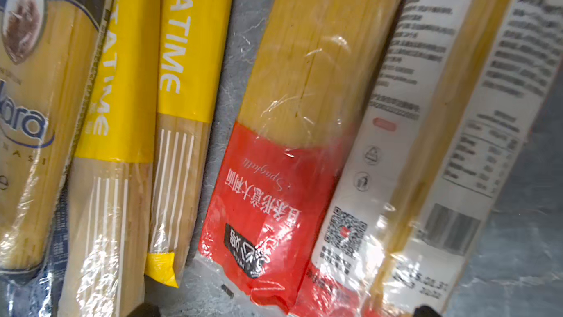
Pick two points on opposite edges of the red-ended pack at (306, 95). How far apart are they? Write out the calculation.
Physical size ≈ 7.6 cm
Opposite edges: (251, 76), (361, 114)
Apparent size = sqrt((361 - 251)^2 + (114 - 76)^2) = 116 px
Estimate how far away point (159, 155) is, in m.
0.200
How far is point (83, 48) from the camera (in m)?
0.180
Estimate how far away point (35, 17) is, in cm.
17.3
